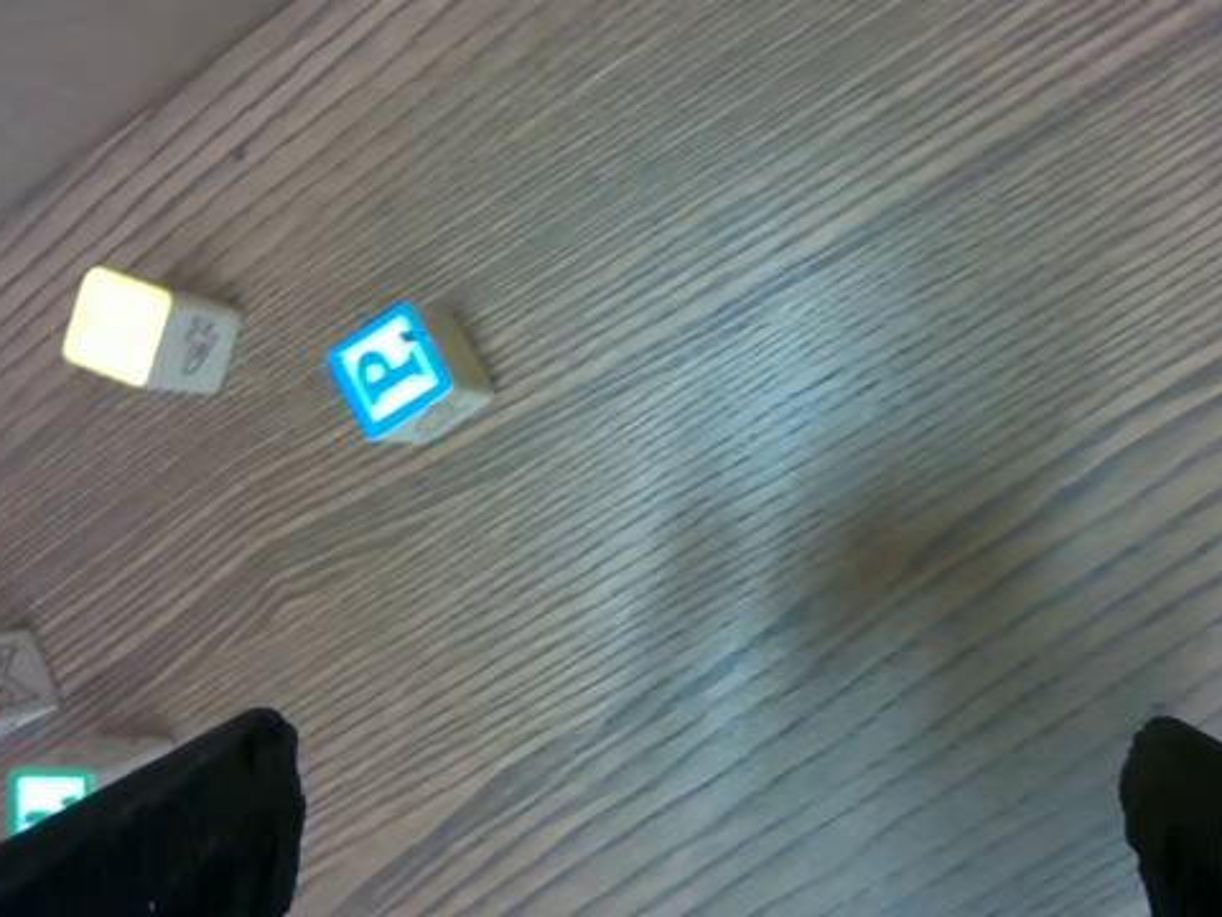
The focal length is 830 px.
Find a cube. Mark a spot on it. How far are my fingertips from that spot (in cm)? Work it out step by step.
Where the fingertips would meet: at (729, 758), depth ≈ 9.5 cm
Cube: at (154, 334), depth ≈ 24.4 cm
Ahead = object depth − fingertip depth = 24.4 − 9.5 = 14.9 cm
Right of the fingertips ≈ -17.2 cm
Down from the fingertips ≈ -7.1 cm
Straight-line distance = √(ahead² + right² + down²) = √(14.9² + (-17.2)² + (-7.1)²) = 23.8 cm
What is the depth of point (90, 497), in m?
0.282
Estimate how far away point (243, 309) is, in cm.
27.4
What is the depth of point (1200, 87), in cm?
22.9
